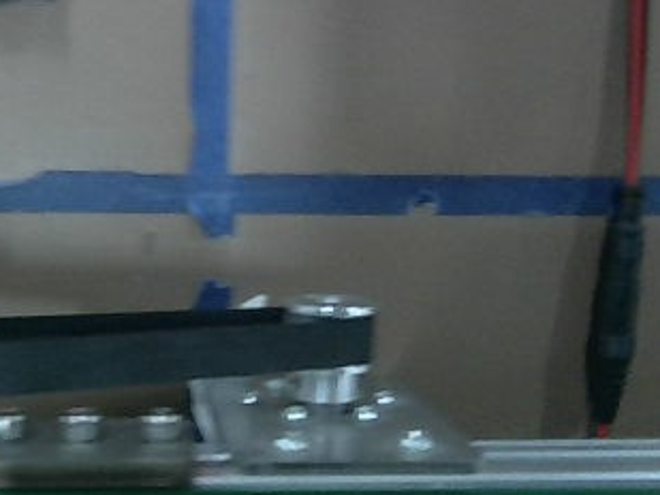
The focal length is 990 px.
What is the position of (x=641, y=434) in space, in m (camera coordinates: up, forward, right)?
(-0.051, 0.274, 0.083)

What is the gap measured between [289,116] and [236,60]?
1.8cm

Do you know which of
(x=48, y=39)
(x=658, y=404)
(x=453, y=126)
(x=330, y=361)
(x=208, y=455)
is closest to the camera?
(x=208, y=455)

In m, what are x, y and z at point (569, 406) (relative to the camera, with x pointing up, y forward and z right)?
(-0.042, 0.268, 0.063)

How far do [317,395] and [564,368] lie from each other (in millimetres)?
88

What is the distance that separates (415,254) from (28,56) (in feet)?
0.345

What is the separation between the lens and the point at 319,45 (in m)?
0.243

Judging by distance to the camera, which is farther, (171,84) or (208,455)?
(171,84)

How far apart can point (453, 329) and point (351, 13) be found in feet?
0.270

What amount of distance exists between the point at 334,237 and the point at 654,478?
94 mm

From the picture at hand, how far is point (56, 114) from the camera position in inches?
9.09

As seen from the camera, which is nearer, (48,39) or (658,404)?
(48,39)

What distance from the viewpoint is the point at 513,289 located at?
0.261 meters

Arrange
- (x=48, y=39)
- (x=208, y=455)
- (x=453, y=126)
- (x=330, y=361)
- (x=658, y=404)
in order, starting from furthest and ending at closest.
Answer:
(x=658, y=404), (x=453, y=126), (x=48, y=39), (x=330, y=361), (x=208, y=455)

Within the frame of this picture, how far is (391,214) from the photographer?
25.1 cm

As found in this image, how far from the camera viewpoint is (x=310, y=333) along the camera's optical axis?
203 millimetres

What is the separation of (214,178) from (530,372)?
0.097 metres

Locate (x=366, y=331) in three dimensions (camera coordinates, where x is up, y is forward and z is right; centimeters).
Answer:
(-1.8, 20.9, 0.8)

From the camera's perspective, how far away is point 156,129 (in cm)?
23.6

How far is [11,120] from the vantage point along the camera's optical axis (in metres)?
0.229

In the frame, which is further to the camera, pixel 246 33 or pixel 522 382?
pixel 522 382

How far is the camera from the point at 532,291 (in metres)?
0.262

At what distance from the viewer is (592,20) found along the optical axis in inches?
10.11
